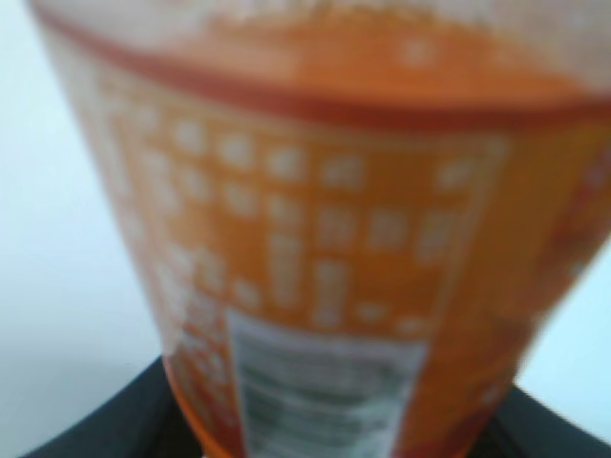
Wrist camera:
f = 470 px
**Question:** Say the depth of the spot at (10, 406). Roughly is fine.
**Answer:** Around 16 centimeters.

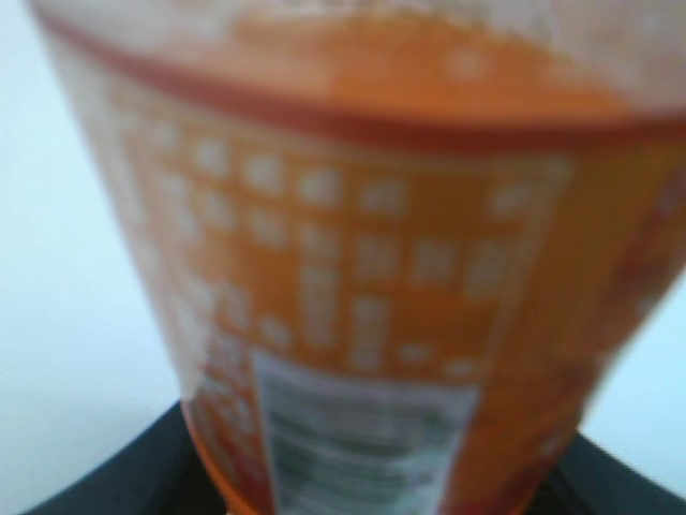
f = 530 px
**Question:** Say the depth of the spot at (106, 363). Roughly is fine.
**Answer:** Around 20 centimeters.

